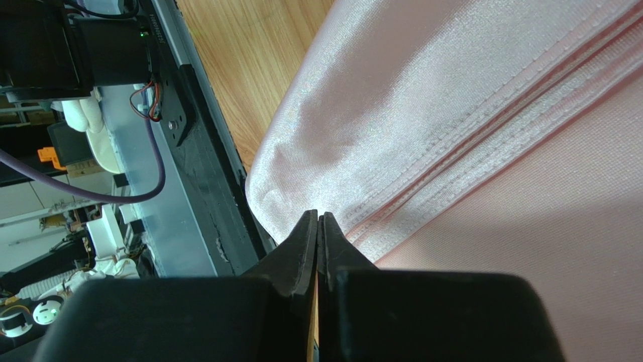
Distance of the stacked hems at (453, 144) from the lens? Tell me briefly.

Its depth is about 0.119 m.

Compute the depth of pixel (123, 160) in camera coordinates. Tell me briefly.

Somewhere near 0.693 m.

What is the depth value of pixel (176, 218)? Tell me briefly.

Estimated at 0.459 m.

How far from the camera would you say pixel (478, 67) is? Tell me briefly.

Roughly 0.107 m.

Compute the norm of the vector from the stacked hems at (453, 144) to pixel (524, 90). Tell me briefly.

I get 0.028 m.

